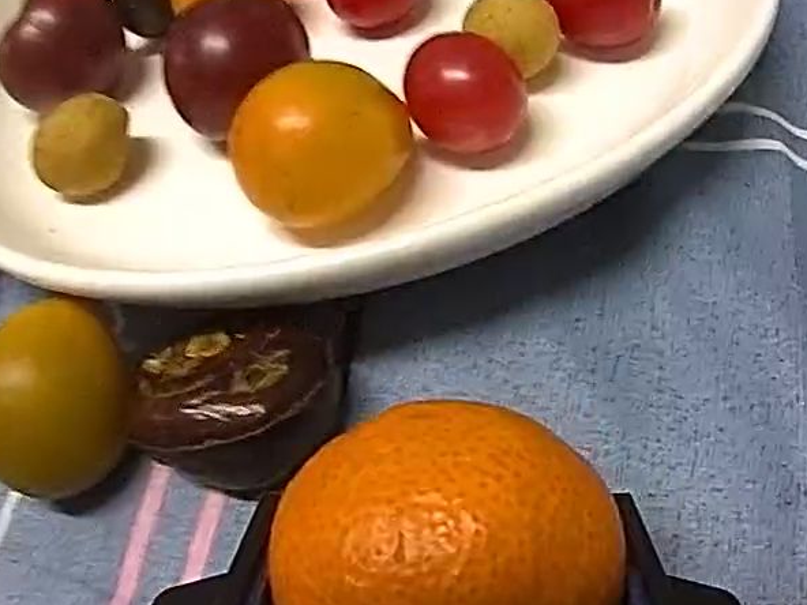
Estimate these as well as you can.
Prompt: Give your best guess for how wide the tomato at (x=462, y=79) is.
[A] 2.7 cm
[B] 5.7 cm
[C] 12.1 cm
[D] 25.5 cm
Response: A

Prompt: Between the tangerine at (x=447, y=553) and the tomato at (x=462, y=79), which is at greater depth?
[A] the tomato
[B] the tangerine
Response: A

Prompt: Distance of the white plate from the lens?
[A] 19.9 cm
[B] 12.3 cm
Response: A

